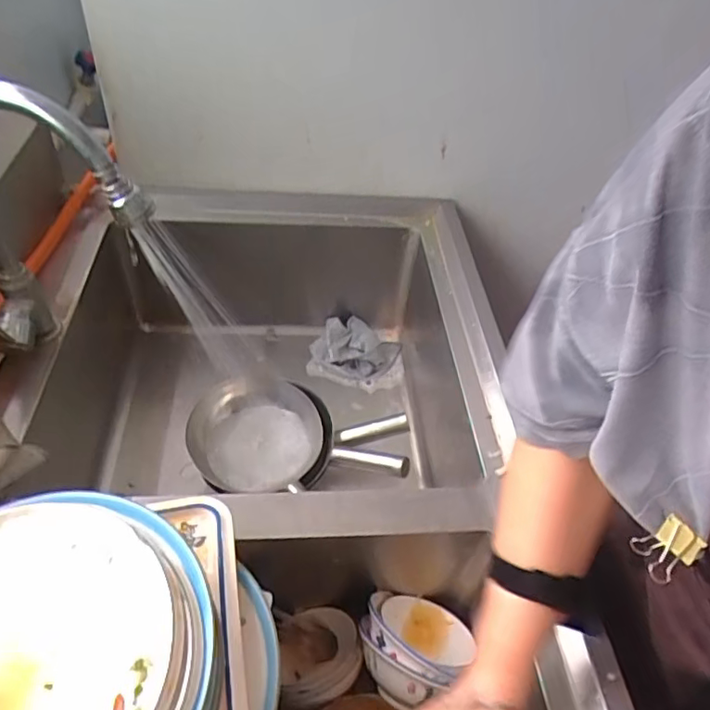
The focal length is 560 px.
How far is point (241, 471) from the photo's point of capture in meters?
0.821

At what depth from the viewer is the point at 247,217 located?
34.50 inches

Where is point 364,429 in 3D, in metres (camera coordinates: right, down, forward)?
(0.015, 0.114, 0.855)

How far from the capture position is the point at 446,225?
3.070 ft

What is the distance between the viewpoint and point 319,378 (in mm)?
1000

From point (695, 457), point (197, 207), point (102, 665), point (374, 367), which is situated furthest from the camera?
point (374, 367)

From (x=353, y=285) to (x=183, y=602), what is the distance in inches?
27.52

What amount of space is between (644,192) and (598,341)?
81mm

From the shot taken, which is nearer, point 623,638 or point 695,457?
point 695,457

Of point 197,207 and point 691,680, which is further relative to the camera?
point 197,207

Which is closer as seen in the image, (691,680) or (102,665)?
(102,665)

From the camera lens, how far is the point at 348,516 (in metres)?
0.582

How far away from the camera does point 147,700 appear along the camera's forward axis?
355mm

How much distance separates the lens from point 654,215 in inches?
9.18

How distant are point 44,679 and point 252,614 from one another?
163 mm

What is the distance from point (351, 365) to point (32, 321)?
513 mm

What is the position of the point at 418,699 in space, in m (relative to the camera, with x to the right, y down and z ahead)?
(0.066, 0.357, 0.581)

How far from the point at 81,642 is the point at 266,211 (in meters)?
0.657

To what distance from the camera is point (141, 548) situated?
41.1 centimetres

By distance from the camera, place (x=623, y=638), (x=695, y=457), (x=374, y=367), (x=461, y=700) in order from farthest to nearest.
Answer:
1. (x=374, y=367)
2. (x=623, y=638)
3. (x=461, y=700)
4. (x=695, y=457)

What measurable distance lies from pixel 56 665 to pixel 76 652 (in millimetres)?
13

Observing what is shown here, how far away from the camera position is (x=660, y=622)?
1.807ft

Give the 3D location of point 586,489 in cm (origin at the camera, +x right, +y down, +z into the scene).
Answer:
(16.8, 9.8, 40.8)
